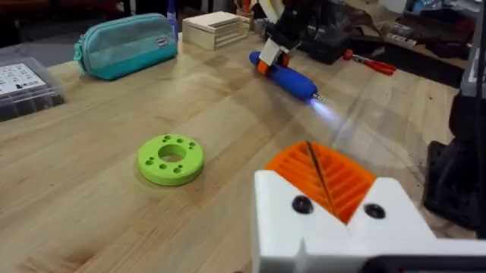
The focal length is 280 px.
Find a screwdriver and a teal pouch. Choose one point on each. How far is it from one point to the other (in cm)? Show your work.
Screwdriver: at (380, 67), depth ≈ 82.7 cm
Teal pouch: at (127, 44), depth ≈ 57.0 cm
Difference in the image plane ≈ 65.3 cm
Depth difference = 82.7 − 57.0 = 25.7 cm
Straight-line distance = √(difference in the image plane² + depth difference²) = √(65.3² + 25.7²) = 70.2 cm
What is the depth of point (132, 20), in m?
0.568
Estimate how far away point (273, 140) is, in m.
0.476
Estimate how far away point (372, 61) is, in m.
0.862
